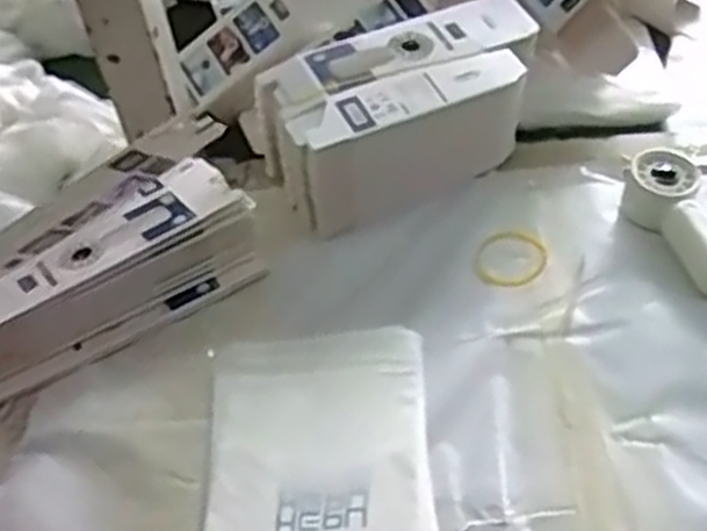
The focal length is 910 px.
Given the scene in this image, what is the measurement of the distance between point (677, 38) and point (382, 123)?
0.345m

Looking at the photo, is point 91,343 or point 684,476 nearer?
point 684,476

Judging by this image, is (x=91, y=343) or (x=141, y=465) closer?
(x=141, y=465)

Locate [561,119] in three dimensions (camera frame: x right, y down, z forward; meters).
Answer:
(0.162, -0.114, 0.702)

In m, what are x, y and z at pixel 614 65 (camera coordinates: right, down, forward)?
(0.202, -0.155, 0.695)

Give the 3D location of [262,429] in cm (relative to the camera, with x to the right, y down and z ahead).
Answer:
(-5.0, 9.2, 51.8)

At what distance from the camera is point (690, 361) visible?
0.513 metres

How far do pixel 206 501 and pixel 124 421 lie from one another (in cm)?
8.1

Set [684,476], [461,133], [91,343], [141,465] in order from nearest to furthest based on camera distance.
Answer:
1. [684,476]
2. [141,465]
3. [91,343]
4. [461,133]

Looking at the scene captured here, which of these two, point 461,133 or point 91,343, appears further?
point 461,133

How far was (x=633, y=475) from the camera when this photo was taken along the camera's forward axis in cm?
47.1

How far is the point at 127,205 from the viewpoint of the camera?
61.3 cm

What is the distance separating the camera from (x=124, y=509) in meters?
0.498

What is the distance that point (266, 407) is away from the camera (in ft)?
1.739

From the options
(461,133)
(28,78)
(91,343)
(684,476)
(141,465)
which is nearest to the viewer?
(684,476)

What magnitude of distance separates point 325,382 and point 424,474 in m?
0.087

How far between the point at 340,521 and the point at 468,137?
11.60 inches

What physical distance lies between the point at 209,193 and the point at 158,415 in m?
0.155

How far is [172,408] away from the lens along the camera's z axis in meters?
0.538

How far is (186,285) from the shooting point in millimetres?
590

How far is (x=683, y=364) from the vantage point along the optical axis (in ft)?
1.680

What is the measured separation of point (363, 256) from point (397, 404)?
128mm

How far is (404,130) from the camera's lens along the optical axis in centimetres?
62.1
